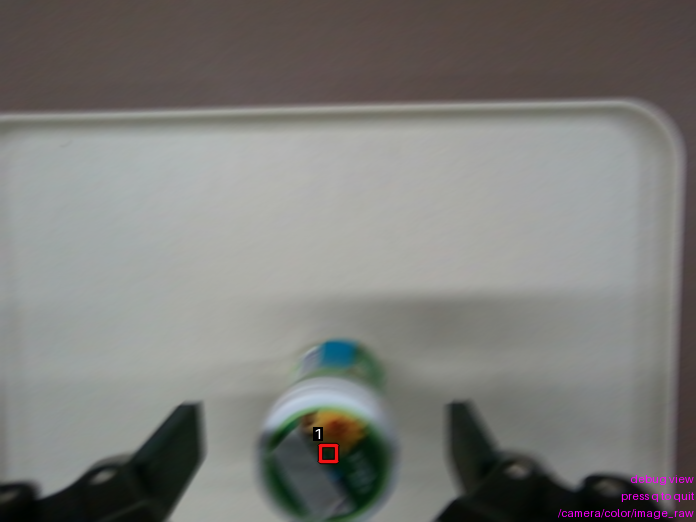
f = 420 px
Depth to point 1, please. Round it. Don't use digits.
fifteen centimetres

